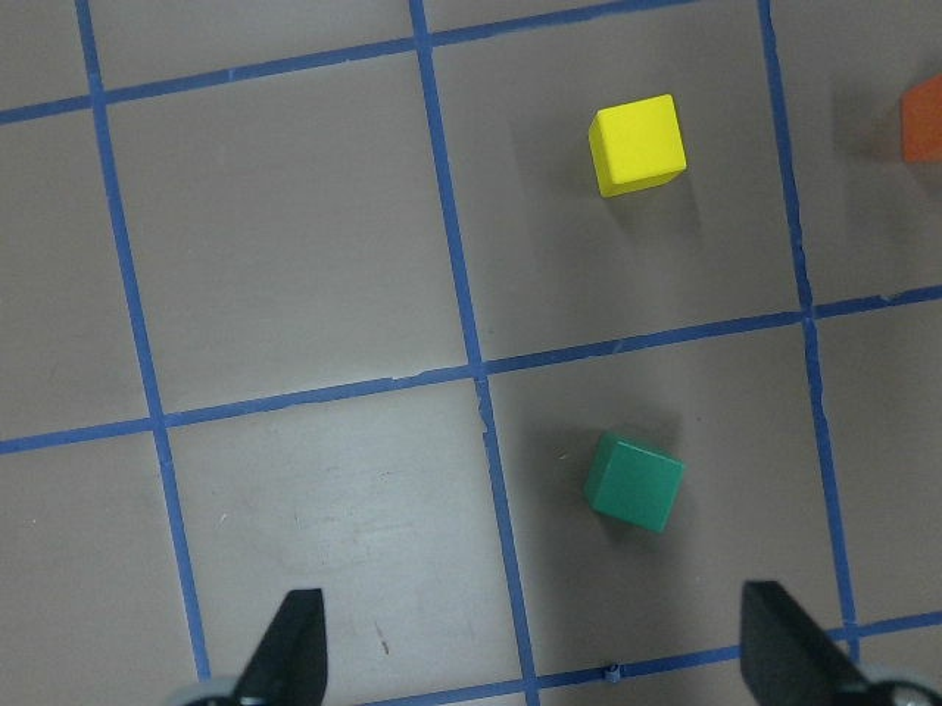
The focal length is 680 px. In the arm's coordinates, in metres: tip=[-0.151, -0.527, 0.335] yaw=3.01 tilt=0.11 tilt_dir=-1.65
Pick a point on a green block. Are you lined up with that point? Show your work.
Green block: at (638, 481)
Going straight down, the gripper lands at: (499, 434)
Error right in the picture ≈ 0.089 m
Error up in the picture ≈ -0.027 m
Picture right, in the arm's axes = (cos(yaw), sin(yaw)) = (cos(3.01), sin(3.01)) = (-0.991, 0.131)
Picture up, in the arm's axes = (-sin(yaw), cos(yaw)) = (-0.131, -0.991)
Move = error right · picture right + error up · picture up = 0.089 · (-0.991, 0.131) + (-0.027) · (-0.131, -0.991) = (-0.085, 0.038) m
Goal = tip + move = (-0.151, -0.527) + (-0.085, 0.038) = (-0.236, -0.489) m
Distance to move = √((-0.085)² + 0.038²) = 0.093 m
Lined up (within 0.02 m)? 0.093 ≥ 0.02, so no
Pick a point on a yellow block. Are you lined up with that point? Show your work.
Yellow block: at (638, 143)
Going straight down, the gripper lands at: (499, 434)
Error right in the picture ≈ 0.091 m
Error up in the picture ≈ 0.194 m
Picture right, in the arm's axes = (cos(yaw), sin(yaw)) = (cos(3.01), sin(3.01)) = (-0.991, 0.131)
Picture up, in the arm's axes = (-sin(yaw), cos(yaw)) = (-0.131, -0.991)
Move = error right · picture right + error up · picture up = 0.091 · (-0.991, 0.131) + 0.194 · (-0.131, -0.991) = (-0.116, -0.180) m
Goal = tip + move = (-0.151, -0.527) + (-0.116, -0.180) = (-0.267, -0.707) m
Distance to move = √((-0.116)² + (-0.180)²) = 0.214 m
Lined up (within 0.02 m)? 0.214 ≥ 0.02, so no
